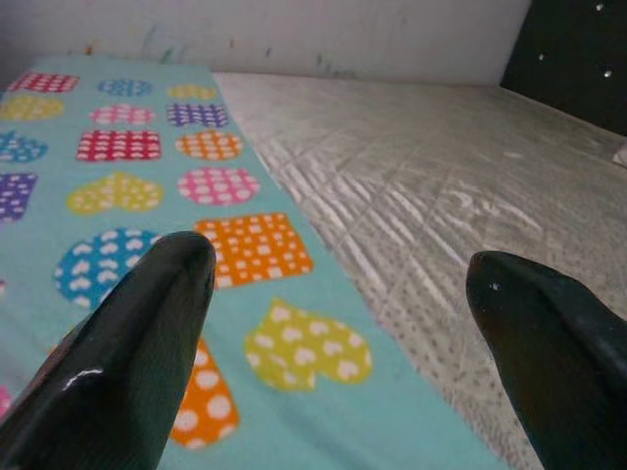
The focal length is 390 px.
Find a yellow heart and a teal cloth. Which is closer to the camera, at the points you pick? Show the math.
Yellow heart: pixel (297, 345), depth ~ 39.0 cm
Teal cloth: pixel (390, 421), depth ~ 33.6 cm
Comparison: 33.6 < 39.0
Closer: teal cloth
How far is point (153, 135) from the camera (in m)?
0.75
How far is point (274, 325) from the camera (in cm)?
40.7
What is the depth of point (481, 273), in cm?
9.5
